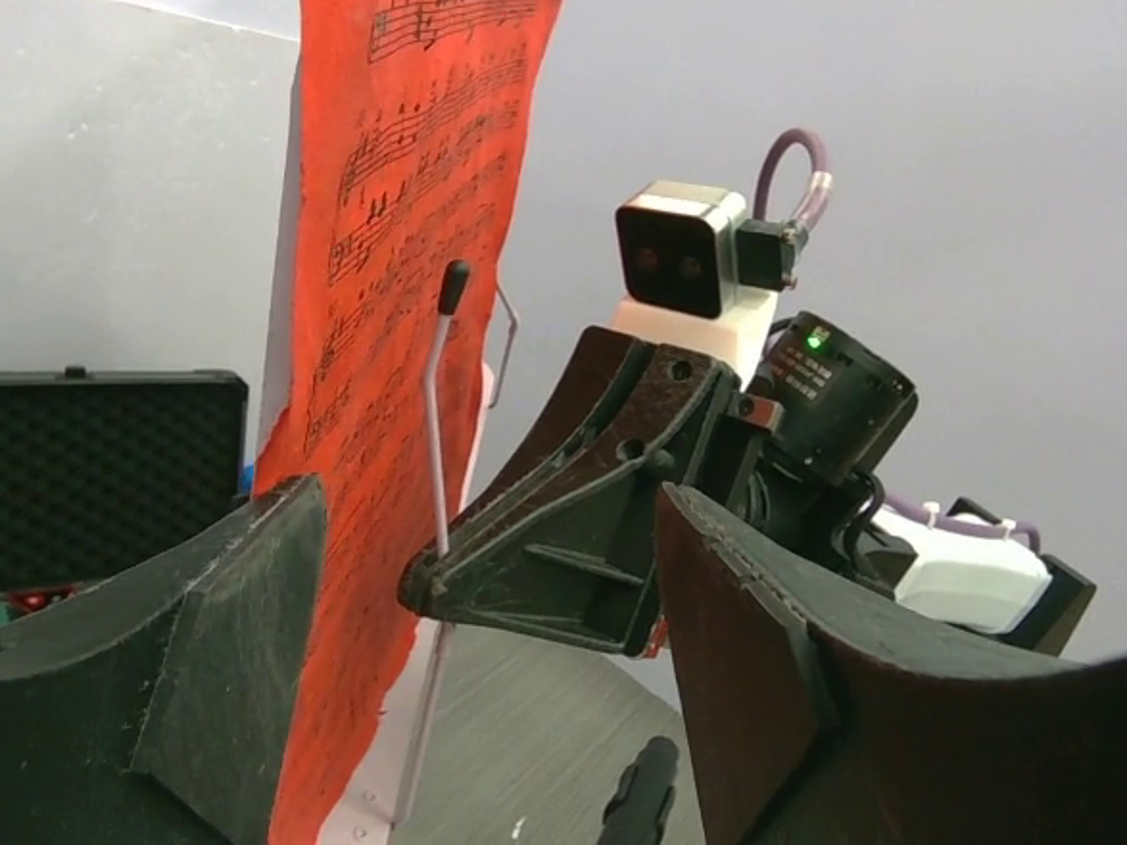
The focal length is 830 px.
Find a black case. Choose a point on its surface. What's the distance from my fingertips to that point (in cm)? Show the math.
Where the fingertips would meet: pixel (481, 488), depth ≈ 14.9 cm
Black case: pixel (48, 475), depth ≈ 78.4 cm
Forward = object depth - fingertip depth = 78.4 - 14.9 = 63.5 cm
Right of the fingertips ≈ -42.5 cm
Down from the fingertips ≈ 6.7 cm
Straight-line distance = √(forward² + right² + down²) = √(63.5² + (-42.5)² + 6.7²) = 76.7 cm
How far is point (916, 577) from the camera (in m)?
0.429
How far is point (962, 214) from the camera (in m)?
0.789
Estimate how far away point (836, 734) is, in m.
0.068
